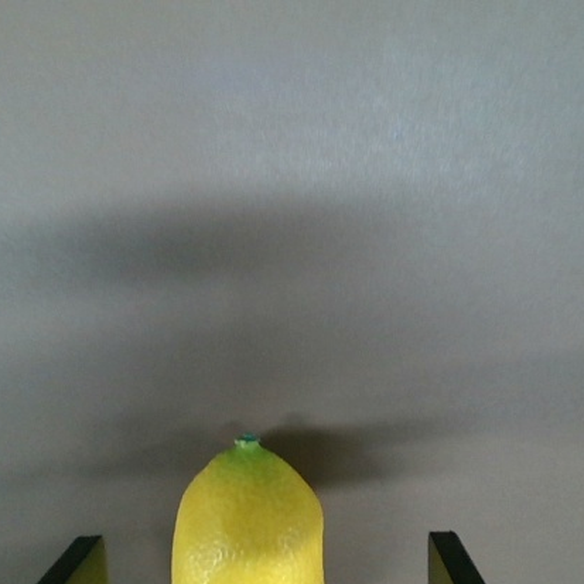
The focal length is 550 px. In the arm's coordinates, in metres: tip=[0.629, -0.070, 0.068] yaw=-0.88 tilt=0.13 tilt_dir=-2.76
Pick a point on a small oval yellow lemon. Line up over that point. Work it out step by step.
Small oval yellow lemon: pixel (248, 559)
Spot straight below the gripper: (280, 465)
Error right in the picture ≈ -0.009 m
Error up in the picture ≈ -0.021 m
Picture right, in the arm's axes = (cos(yaw), sin(yaw)) = (cos(-0.88), sin(-0.88)) = (0.637, -0.771)
Picture up, in the arm's axes = (-sin(yaw), cos(yaw)) = (0.771, 0.637)
Move = error right × picture right + error up × picture up = -0.009 × (0.637, -0.771) + (-0.021) × (0.771, 0.637) = (-0.022, -0.006) m
Goal = tip + move = (0.629, -0.070) + (-0.022, -0.006) = (0.607, -0.076) m
Distance to move = √((-0.022)² + (-0.006)²) = 0.023 m
Already lined up (within 0.02 m)? 0.023 ≥ 0.02, so no
